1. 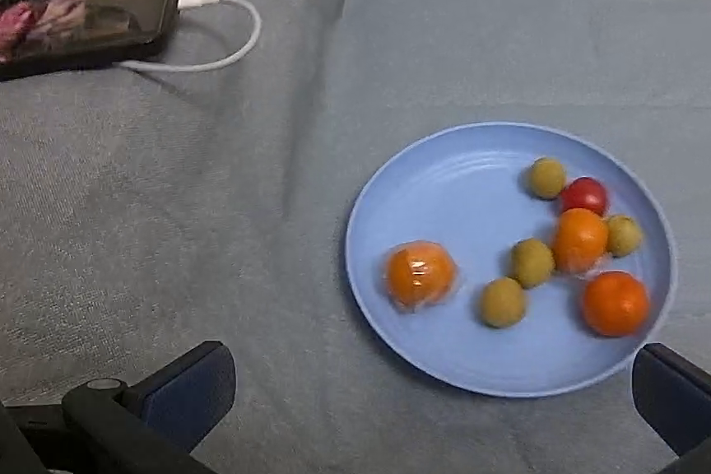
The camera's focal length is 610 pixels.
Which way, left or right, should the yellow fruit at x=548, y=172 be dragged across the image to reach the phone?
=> Left.
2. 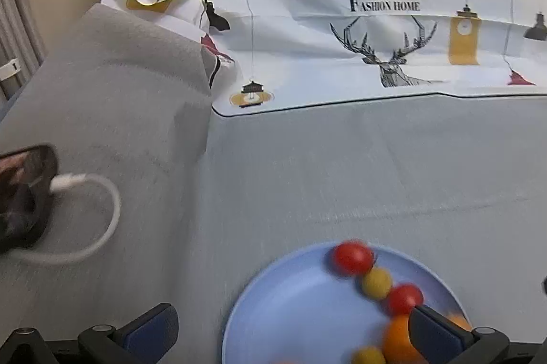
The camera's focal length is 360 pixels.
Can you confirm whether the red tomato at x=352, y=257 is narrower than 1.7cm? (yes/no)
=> No.
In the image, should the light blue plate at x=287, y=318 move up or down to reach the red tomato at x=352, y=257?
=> Up.
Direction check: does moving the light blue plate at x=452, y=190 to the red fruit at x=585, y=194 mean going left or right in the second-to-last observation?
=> Right.
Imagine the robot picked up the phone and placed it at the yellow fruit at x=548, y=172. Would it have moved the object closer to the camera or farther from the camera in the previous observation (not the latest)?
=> Farther.
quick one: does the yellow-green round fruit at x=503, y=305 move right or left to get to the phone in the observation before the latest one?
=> Left.
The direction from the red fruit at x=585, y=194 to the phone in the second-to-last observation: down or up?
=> Up.
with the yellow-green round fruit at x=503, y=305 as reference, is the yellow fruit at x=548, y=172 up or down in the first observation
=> Up.
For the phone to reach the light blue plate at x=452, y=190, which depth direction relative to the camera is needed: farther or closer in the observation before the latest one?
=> Farther.
